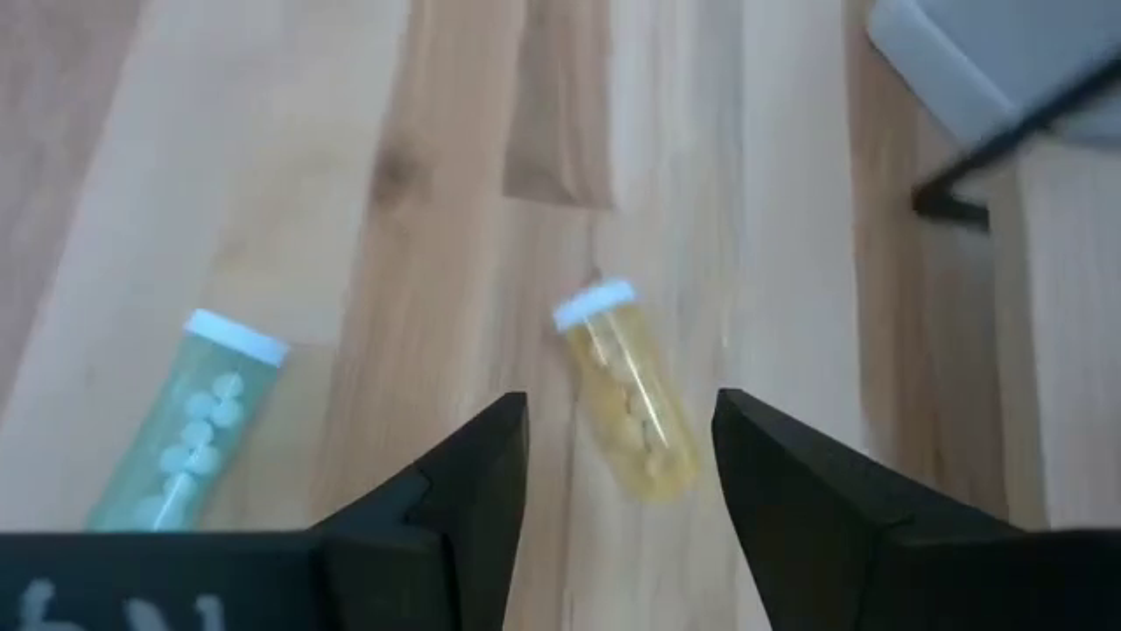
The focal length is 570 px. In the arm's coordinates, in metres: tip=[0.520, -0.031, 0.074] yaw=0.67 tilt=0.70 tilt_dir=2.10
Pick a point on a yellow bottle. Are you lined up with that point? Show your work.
Yellow bottle: pixel (626, 402)
Where the gripper would land if it went straight down: (569, 453)
Error right in the image ~ 0.018 m
Error up in the image ~ 0.016 m
Image right, in the arm's axes = (cos(yaw), sin(yaw)) = (cos(0.67), sin(0.67)) = (0.784, 0.621)
Image up, in the arm's axes = (-sin(yaw), cos(yaw)) = (-0.621, 0.784)
Move = error right * image right + error up * image up = 0.018 * (0.784, 0.621) + 0.016 * (-0.621, 0.784) = (0.004, 0.024) m
Target = tip + move = (0.520, -0.031) + (0.004, 0.024) = (0.524, -0.007) m
Length of the move = sqrt(0.004**2 + 0.024**2) = 0.024 m
Lined up (within 0.02 m)? 0.024 >= 0.02, so no
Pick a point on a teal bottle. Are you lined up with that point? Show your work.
Teal bottle: pixel (186, 418)
Where the gripper would land if it went straight down: (569, 453)
Error right in the image ~ -0.109 m
Error up in the image ~ 0.006 m
Image right, in the arm's axes = (cos(yaw), sin(yaw)) = (cos(0.67), sin(0.67)) = (0.784, 0.621)
Image up, in the arm's axes = (-sin(yaw), cos(yaw)) = (-0.621, 0.784)
Move = error right * image right + error up * image up = -0.109 * (0.784, 0.621) + 0.006 * (-0.621, 0.784) = (-0.089, -0.063) m
Target = tip + move = (0.520, -0.031) + (-0.089, -0.063) = (0.431, -0.094) m
Length of the move = sqrt((-0.089)**2 + (-0.063)**2) = 0.109 m
Lined up (within 0.02 m)? 0.109 >= 0.02, so no
